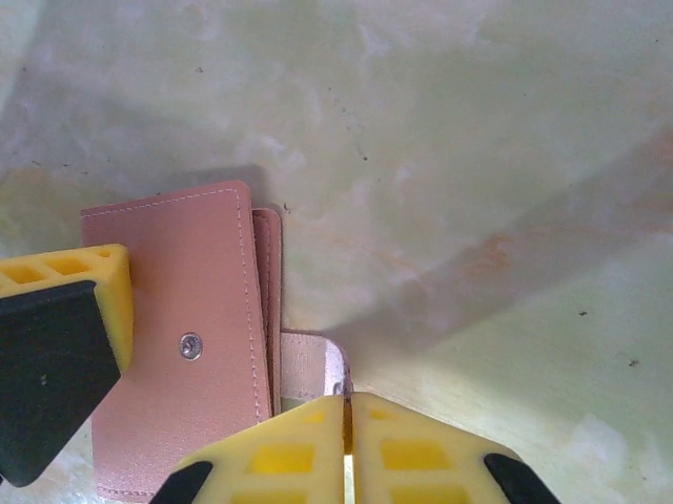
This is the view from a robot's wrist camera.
> The surface at (178,426) or the surface at (405,450): which one is farther away from the camera?
The surface at (178,426)
> Camera distance of the surface at (320,179)?
0.130 metres
> camera to the surface at (35,164) distance pls
0.173 metres
> The surface at (265,80) — depth?
0.135 metres
